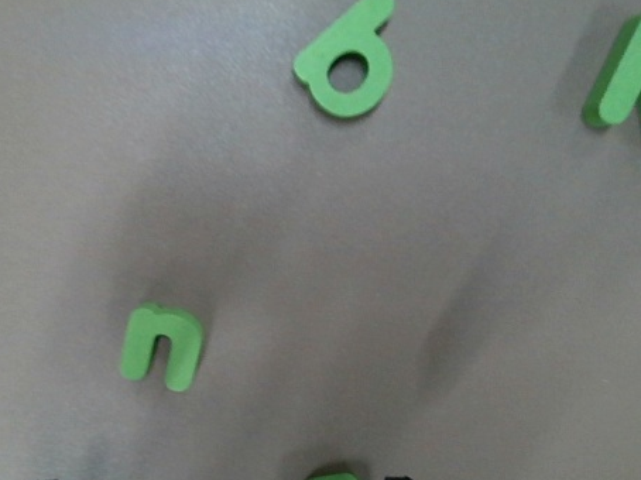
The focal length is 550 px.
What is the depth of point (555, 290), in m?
0.169
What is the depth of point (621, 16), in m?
0.152
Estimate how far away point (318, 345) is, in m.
0.174
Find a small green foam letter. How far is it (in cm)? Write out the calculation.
Location: (352, 36)
Endpoints: (333, 25), (388, 87)
Size in the image = √((388 − 333)² + (87 − 25)²) = 83 px
Physical size ≈ 2.3 cm
Depth = focal length × physical size / size in the image = 550 × 2.3 / 83 = 15.2 cm
